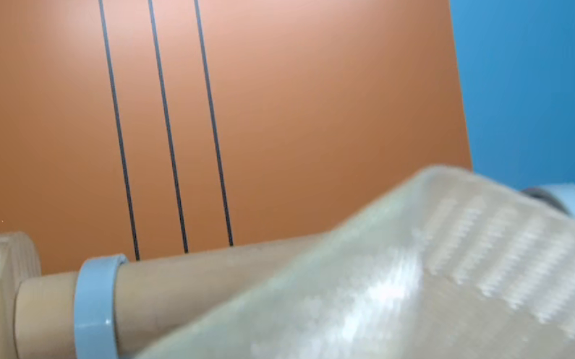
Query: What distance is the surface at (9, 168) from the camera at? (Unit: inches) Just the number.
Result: 13.1
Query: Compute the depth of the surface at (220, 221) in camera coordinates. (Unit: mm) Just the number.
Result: 380
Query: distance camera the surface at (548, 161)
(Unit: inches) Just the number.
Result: 17.7
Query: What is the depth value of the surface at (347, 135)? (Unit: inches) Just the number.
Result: 15.7
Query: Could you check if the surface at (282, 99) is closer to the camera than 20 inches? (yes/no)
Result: Yes
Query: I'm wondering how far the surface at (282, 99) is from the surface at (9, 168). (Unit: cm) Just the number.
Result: 21.3
